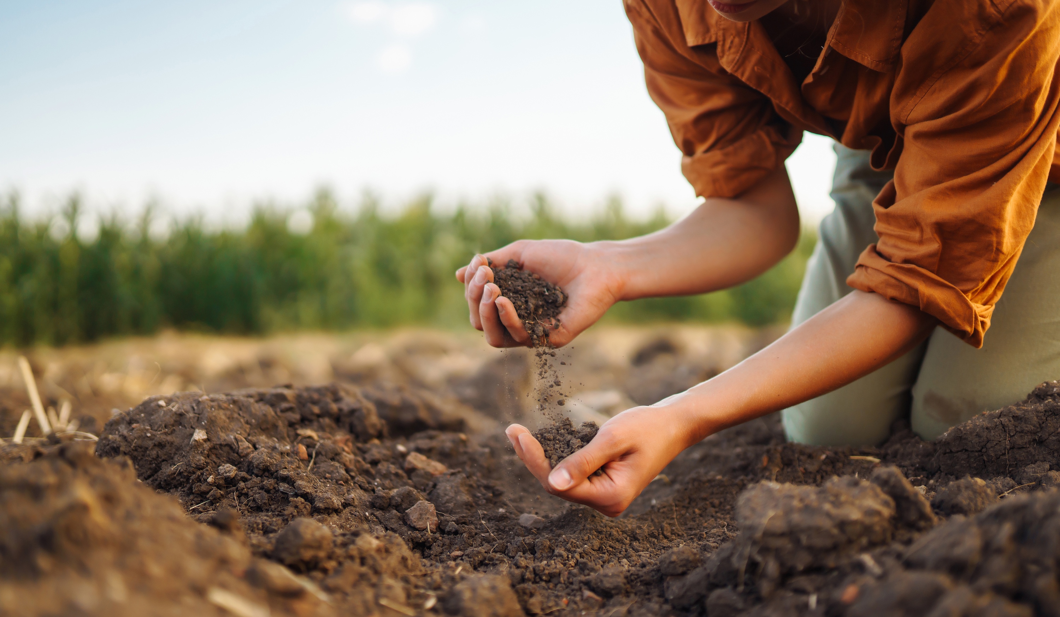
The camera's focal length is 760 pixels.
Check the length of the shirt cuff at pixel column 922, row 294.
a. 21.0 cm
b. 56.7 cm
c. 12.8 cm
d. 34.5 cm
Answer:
c.
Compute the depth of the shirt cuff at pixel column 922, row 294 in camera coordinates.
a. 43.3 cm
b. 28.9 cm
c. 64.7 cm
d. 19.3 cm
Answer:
c.
